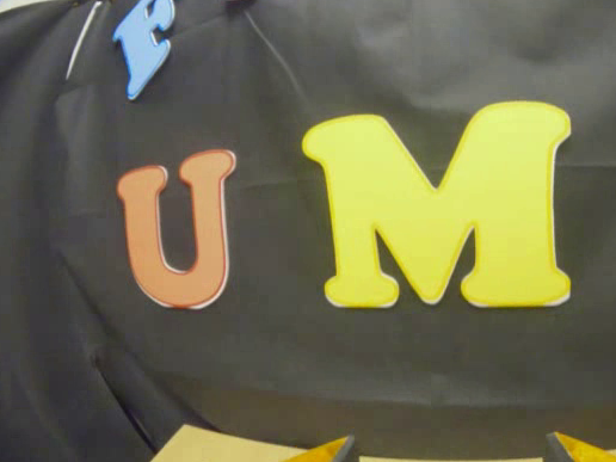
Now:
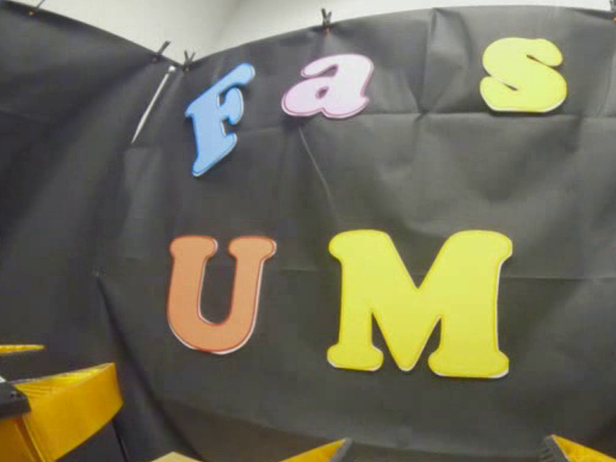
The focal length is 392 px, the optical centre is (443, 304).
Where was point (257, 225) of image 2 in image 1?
[208, 137]
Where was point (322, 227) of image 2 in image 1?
[291, 122]
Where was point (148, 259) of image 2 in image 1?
[98, 211]
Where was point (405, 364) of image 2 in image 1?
[430, 295]
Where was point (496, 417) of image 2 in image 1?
[555, 357]
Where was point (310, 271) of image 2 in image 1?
[284, 183]
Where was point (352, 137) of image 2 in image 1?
[318, 4]
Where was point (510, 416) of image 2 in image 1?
[573, 355]
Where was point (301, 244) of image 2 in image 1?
[266, 149]
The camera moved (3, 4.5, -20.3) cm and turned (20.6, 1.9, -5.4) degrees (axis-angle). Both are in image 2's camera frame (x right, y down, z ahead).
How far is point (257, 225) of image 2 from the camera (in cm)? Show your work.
In image 1: (208, 137)
Lens distortion: too large to triangulate
Depth by eye ≈ 75.7 cm
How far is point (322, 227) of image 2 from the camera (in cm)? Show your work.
In image 1: (291, 122)
Lens distortion: too large to triangulate
Depth by eye ≈ 73.7 cm
